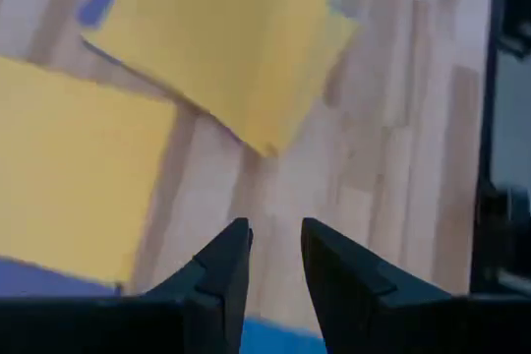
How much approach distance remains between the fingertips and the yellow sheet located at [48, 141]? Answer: 28.6 centimeters
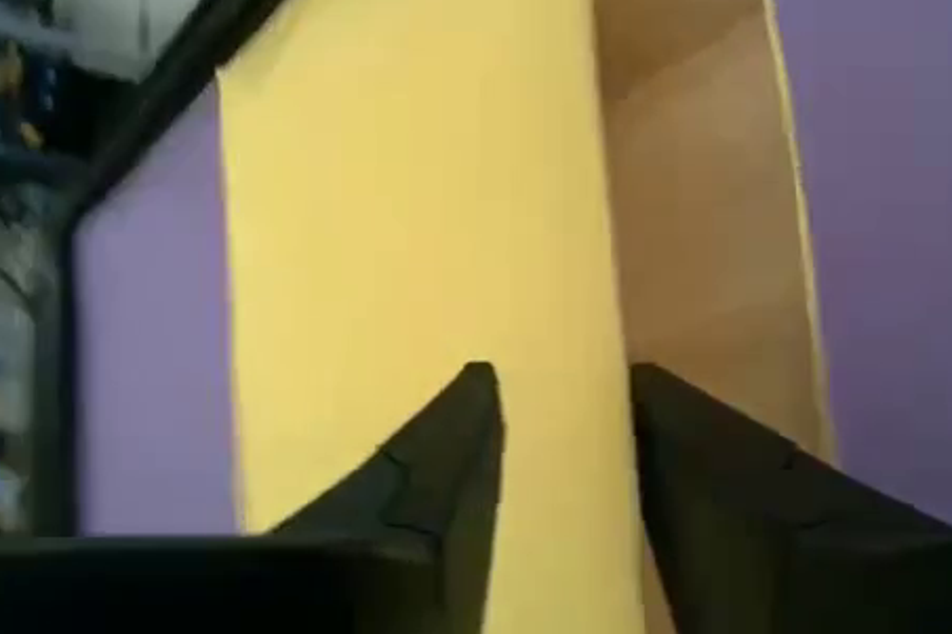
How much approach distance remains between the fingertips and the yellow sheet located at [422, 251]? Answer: 10.6 centimeters
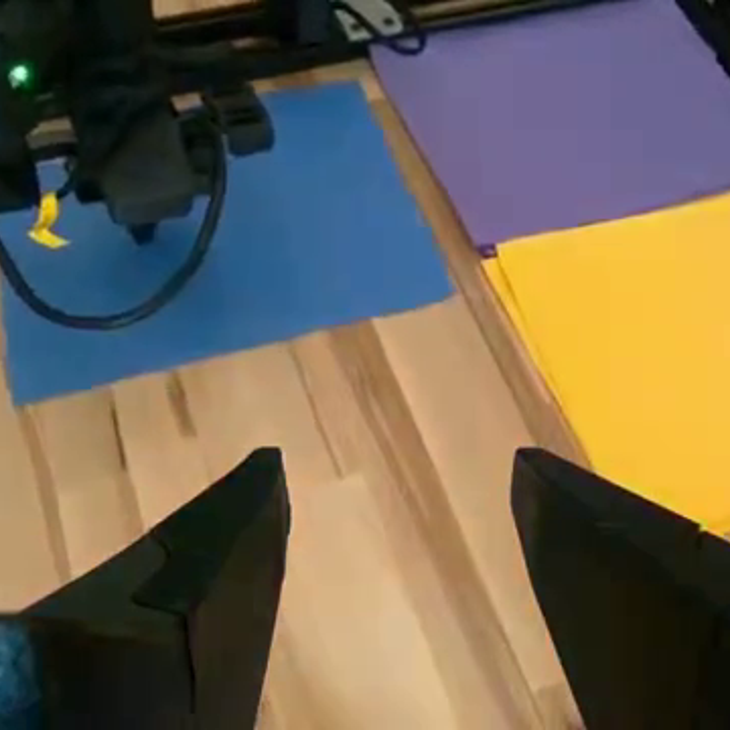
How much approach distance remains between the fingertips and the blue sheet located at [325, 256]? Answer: 38.8 centimeters
